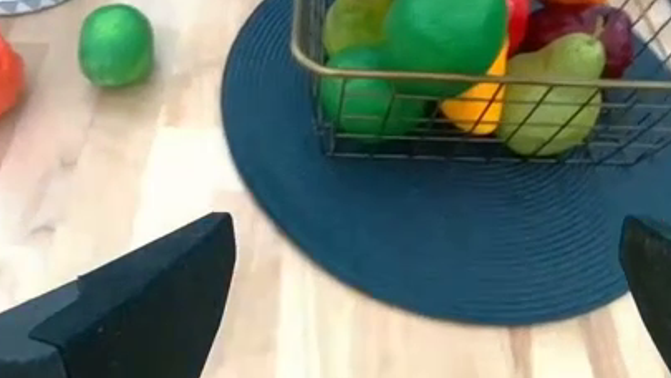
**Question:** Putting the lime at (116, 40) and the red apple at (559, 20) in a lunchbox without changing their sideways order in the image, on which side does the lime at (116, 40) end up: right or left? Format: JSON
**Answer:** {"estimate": "left"}

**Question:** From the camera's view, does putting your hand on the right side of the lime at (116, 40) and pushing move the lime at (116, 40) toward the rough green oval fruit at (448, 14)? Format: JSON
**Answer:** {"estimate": "no"}

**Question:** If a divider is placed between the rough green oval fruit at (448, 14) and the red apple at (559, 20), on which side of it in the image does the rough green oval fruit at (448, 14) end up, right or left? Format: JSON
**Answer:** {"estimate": "left"}

